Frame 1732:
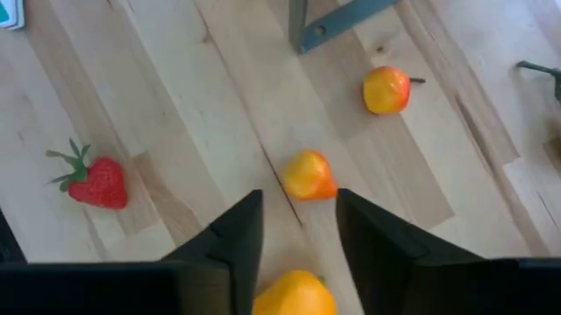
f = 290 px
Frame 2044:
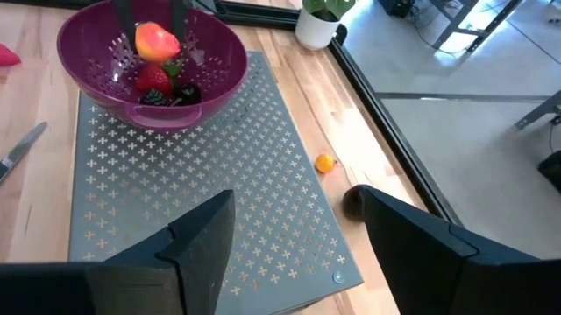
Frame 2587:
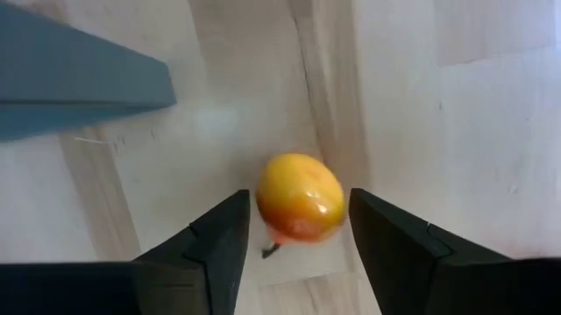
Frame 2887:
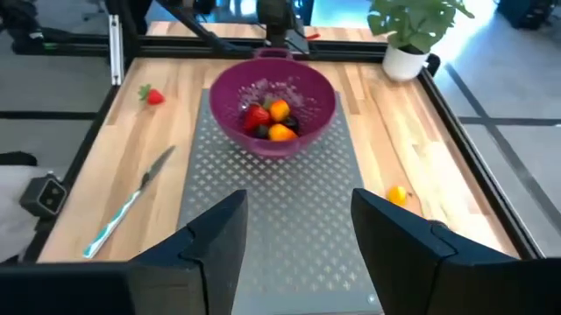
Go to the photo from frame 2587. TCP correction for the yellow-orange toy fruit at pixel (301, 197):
left 0.3 centimetres, up 1.1 centimetres
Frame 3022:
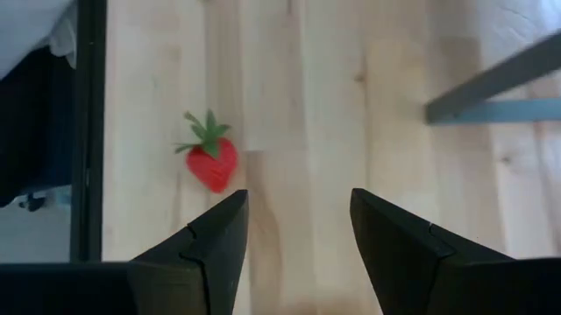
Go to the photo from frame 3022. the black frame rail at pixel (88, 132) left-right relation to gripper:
left
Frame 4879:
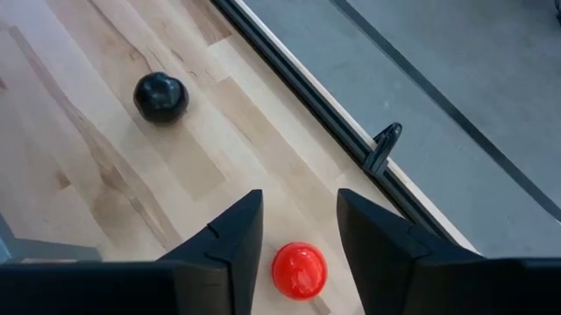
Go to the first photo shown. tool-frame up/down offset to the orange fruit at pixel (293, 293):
down 7.4 centimetres
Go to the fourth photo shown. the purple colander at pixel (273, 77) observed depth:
38.9 centimetres
